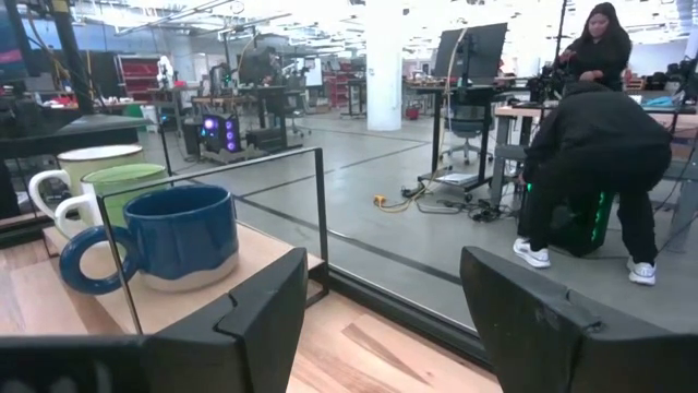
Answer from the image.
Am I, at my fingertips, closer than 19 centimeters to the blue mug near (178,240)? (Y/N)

N

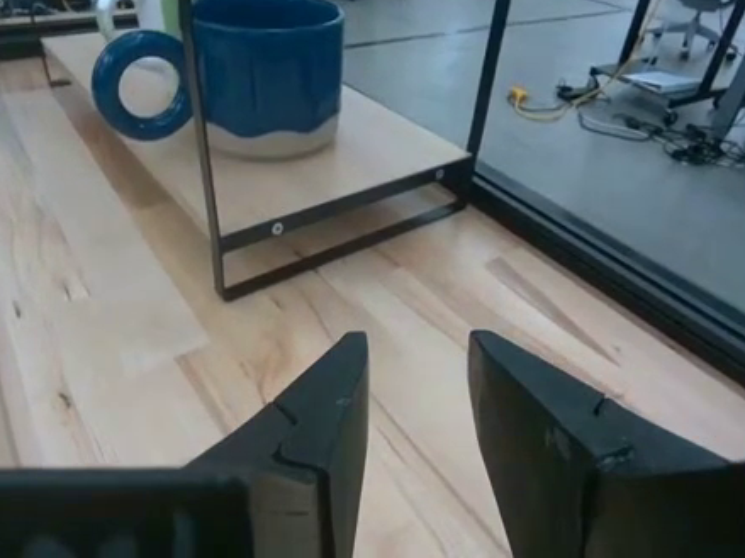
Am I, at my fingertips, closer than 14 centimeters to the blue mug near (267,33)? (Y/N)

N

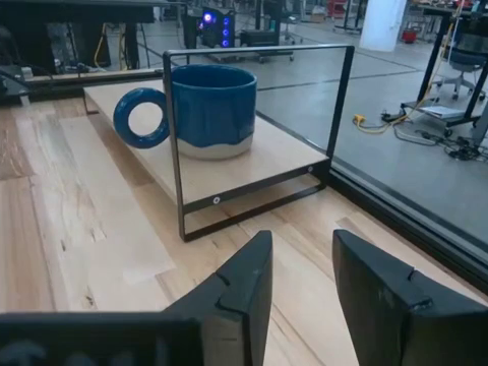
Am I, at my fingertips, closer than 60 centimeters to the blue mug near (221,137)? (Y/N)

Y

